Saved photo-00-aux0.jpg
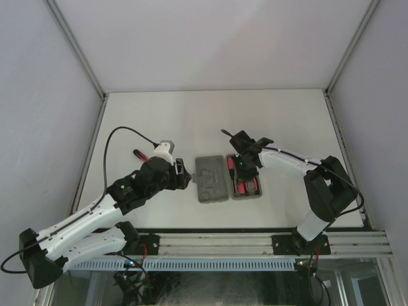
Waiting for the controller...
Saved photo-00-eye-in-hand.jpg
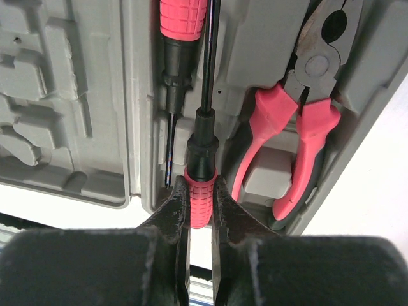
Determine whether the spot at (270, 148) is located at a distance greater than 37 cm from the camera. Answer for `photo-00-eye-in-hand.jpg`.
no
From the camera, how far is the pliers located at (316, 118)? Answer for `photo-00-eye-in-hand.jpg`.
~12.7 cm
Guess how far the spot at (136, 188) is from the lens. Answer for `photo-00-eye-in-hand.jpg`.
~18.1 cm
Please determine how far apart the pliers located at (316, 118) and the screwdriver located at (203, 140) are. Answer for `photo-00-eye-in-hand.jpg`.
~5.9 cm
